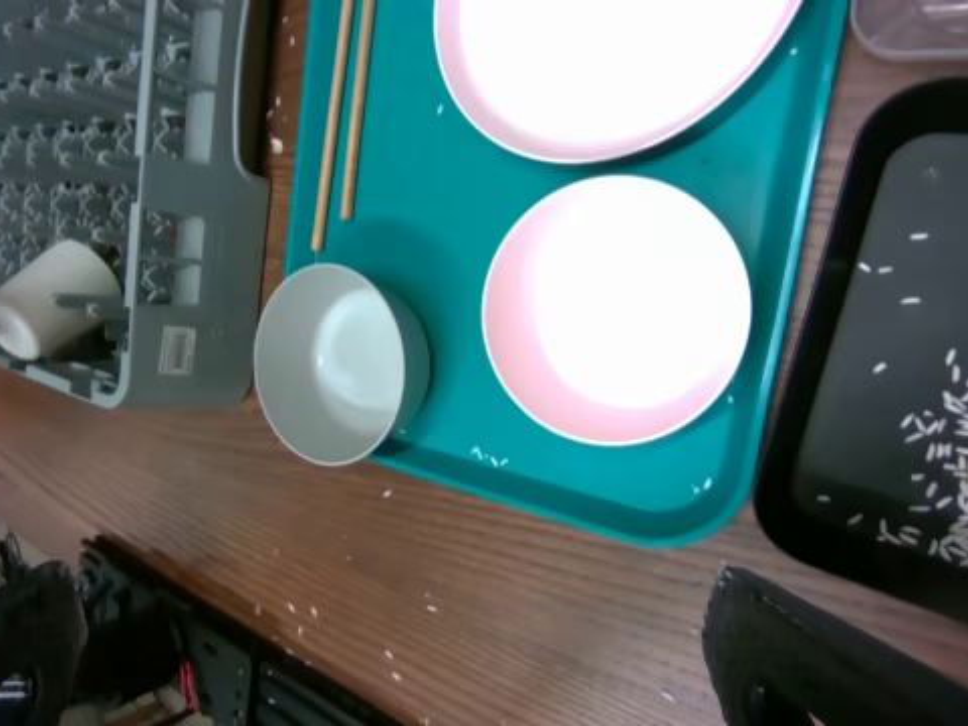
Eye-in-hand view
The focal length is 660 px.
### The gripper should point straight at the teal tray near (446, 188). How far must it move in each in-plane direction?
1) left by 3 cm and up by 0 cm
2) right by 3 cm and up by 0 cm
2

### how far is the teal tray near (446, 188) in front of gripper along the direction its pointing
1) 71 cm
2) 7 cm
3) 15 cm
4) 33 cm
4

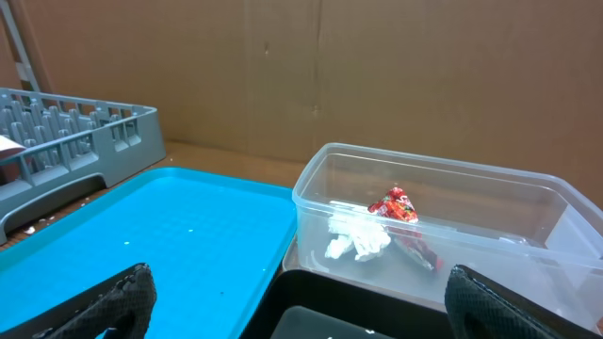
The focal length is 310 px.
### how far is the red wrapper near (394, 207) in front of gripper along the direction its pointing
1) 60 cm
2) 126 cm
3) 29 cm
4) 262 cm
3

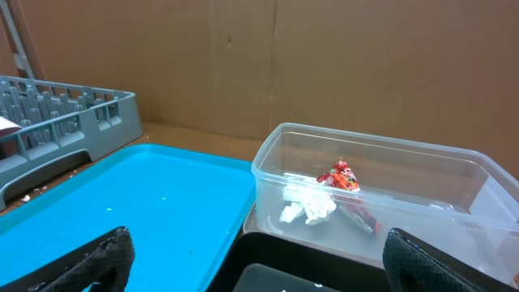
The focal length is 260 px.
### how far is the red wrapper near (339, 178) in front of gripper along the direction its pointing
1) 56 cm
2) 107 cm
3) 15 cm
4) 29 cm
4

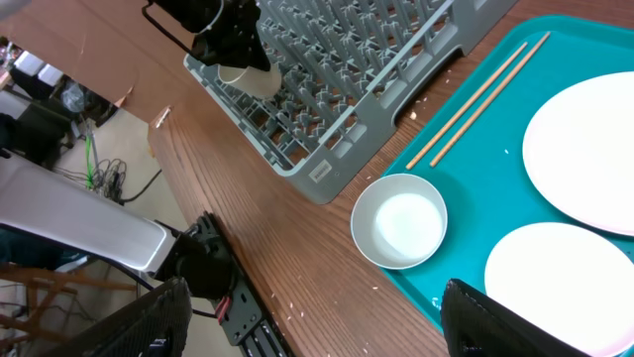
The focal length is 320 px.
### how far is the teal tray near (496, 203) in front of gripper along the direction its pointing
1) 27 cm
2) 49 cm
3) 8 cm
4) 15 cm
1

